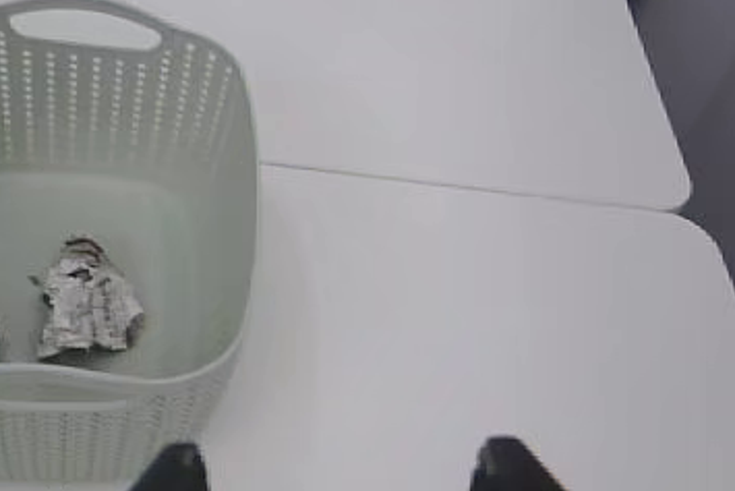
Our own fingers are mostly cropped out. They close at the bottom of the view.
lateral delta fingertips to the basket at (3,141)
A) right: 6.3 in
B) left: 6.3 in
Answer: B
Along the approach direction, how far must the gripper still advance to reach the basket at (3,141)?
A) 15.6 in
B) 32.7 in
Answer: A
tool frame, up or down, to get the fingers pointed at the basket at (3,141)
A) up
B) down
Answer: B
